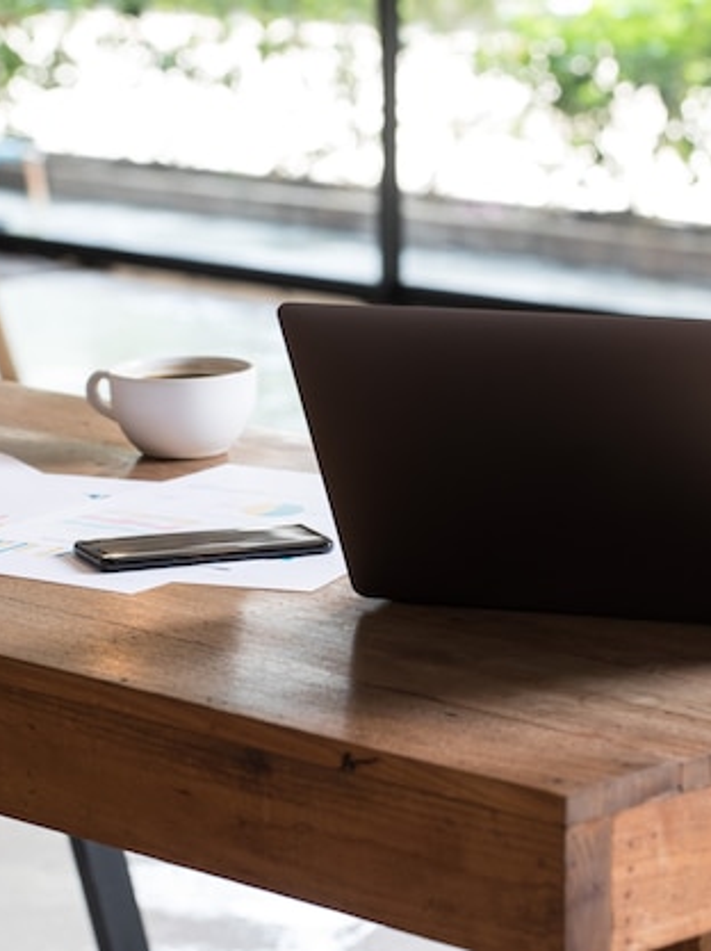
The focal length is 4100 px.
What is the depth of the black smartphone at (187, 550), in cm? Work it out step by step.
Opposite edges: (77, 557), (330, 537)
Physical size parallel to the image plane ≈ 14.6 cm
Size in pixels = √((330 − 77)² + (557 − 537)²) = 254 px
Depth = focal length × physical size / size in pixels = 4100 × 14.6 / 254 = 235.7 cm
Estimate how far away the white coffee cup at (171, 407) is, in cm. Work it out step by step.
Opposite edges: (85, 396), (257, 396)
Physical size parallel to the image plane ≈ 10.9 cm
Size in pixels = 257 − 85 = 172 px
Depth = focal length × physical size / size in pixels = 4100 × 10.9 / 172 = 259.8 cm
